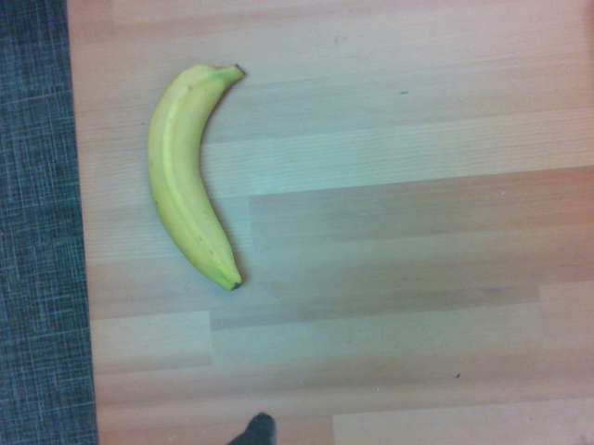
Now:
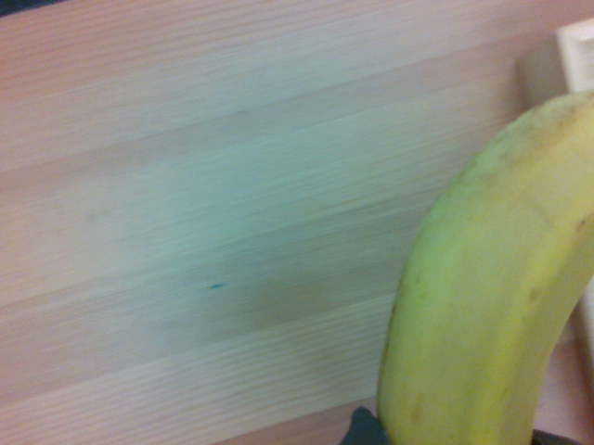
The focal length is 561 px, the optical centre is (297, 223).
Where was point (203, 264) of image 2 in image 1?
[398, 79]
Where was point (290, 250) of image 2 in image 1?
[449, 78]
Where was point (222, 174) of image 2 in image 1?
[418, 29]
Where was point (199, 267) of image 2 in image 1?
[395, 80]
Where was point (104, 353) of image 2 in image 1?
[336, 119]
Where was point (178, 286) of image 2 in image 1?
[382, 89]
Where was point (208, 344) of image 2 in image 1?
[393, 124]
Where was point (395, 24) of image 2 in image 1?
out of view
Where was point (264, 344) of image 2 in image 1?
[426, 129]
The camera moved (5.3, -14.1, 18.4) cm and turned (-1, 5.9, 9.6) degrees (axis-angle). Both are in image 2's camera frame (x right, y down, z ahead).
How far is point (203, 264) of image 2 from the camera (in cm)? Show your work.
In image 1: (398, 79)
Lens distortion: small
Without the rotation = (398, 79) rotated by (1, -5.9, -9.6) degrees = (314, 60)
Shift in y = 60 − 264 = -204 px
Pixels from centre = 60 − 223 = -163 px
Depth = (focal length × move down − pixels from centre × move ahead) ÷ shift = (561 × (-14.1) − (-163) × 18.4) ÷ (-204) = (-7910.1 − (-2999.2)) ÷ (-204) = -4910.9 ÷ (-204) = 24.1 cm
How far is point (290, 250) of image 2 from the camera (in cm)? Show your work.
In image 1: (449, 78)
Lens distortion: small
Without the rotation = (449, 78) rotated by (1, -5.9, -9.6) degrees = (363, 52)
Shift in y = 52 − 250 = -198 px
Pixels from centre = 52 − 223 = -171 px
Depth = (focal length × move down − pixels from centre × move ahead) ÷ shift = (561 × (-14.1) − (-171) × 18.4) ÷ (-198) = (-7910.1 − (-3146.4)) ÷ (-198) = -4763.7 ÷ (-198) = 24.1 cm
